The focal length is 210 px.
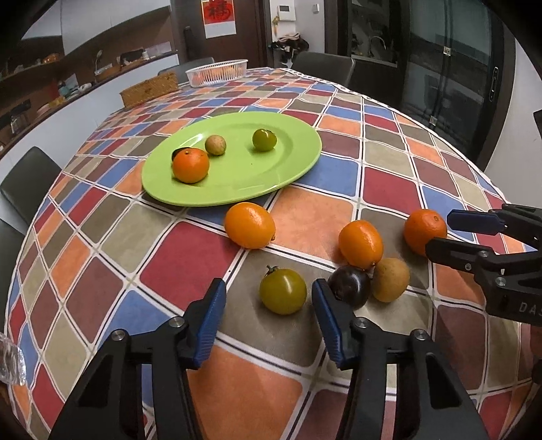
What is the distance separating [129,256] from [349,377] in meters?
0.20

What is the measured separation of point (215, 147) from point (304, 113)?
0.687 feet

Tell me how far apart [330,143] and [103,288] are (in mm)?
312

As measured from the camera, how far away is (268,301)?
0.11 metres

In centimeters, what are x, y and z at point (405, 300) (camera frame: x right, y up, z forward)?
(9.9, -5.0, 12.0)

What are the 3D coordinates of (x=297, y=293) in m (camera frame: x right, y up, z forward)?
(0.017, -0.036, 0.114)

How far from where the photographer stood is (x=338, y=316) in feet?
0.27

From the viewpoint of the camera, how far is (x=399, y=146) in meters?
0.26

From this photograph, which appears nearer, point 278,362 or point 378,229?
point 278,362

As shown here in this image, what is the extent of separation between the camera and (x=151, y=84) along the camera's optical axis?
0.61 metres

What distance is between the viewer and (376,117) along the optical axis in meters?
0.34

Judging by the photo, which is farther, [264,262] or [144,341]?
[264,262]

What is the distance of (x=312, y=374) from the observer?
9.8cm

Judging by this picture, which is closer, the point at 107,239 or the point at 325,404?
the point at 325,404

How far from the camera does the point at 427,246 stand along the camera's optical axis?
0.12m

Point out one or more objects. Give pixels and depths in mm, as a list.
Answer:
- round orange (424, 231): 125 mm
- dark plum (349, 286): 112 mm
- green plate (291, 159): 210 mm
- woven box (149, 90): 617 mm
- brown fruit (390, 279): 109 mm
- white basket (217, 72): 599 mm

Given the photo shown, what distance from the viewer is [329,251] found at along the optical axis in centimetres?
15.2

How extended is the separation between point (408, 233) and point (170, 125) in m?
0.44
